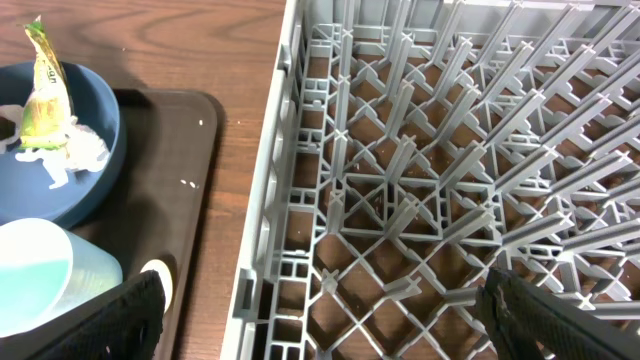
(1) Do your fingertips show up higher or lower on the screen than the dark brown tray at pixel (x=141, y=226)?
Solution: In the image, the fingertips appear lower than the dark brown tray at pixel (x=141, y=226).
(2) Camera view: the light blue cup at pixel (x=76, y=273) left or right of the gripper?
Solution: The answer is left.
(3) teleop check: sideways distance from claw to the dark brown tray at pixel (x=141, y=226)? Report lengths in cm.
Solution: 17.3 centimeters to the left to line up with the dark brown tray at pixel (x=141, y=226).
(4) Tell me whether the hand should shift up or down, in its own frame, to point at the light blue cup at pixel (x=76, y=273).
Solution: In the gripper's frame, the vertical direction toward the light blue cup at pixel (x=76, y=273) is down.
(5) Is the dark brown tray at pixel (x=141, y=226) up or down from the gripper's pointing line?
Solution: In the gripper frame, pointing straight at the dark brown tray at pixel (x=141, y=226) requires the gripper to move down.
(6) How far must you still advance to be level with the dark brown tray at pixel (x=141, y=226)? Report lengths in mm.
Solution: Close to 194 millimeters.
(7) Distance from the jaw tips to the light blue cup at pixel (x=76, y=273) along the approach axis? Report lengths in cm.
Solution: Still 10.0 centimeters.
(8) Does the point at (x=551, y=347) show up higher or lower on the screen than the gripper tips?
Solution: The point at (x=551, y=347) is lower in the picture.
